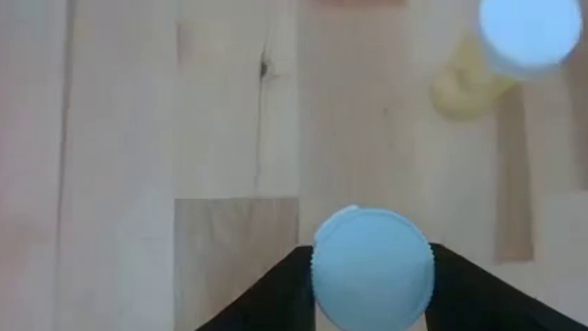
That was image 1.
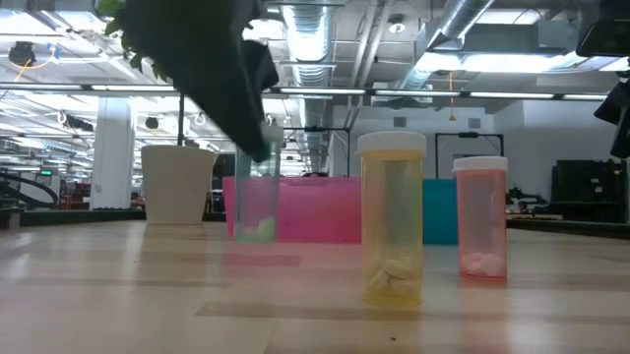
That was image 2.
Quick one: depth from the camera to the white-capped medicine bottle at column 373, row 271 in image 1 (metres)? 0.098
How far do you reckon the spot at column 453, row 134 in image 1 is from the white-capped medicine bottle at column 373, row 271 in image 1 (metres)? 0.092
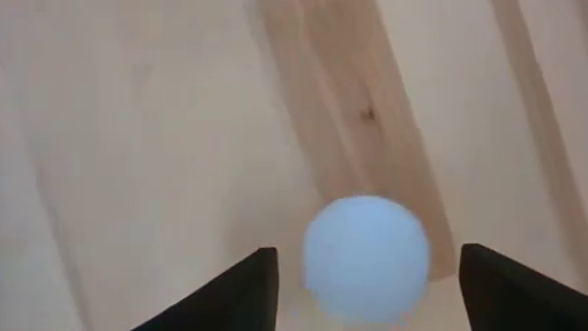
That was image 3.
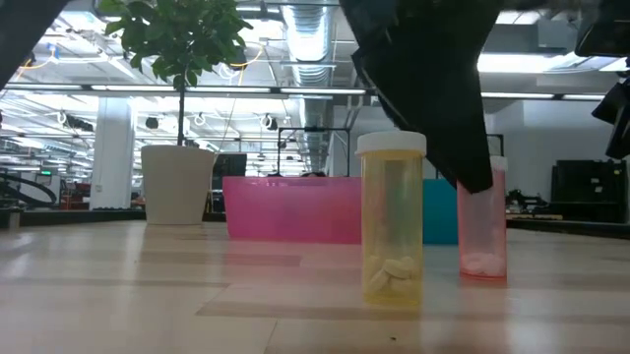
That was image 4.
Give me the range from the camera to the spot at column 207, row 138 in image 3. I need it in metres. 0.161
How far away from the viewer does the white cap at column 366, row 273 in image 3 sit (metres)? 0.091
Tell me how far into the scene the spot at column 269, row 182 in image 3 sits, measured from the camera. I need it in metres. 0.157
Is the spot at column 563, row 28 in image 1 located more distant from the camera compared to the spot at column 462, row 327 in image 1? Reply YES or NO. YES
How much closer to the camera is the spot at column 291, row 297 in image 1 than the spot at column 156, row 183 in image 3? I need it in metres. 0.087
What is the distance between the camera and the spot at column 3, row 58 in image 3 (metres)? 0.174
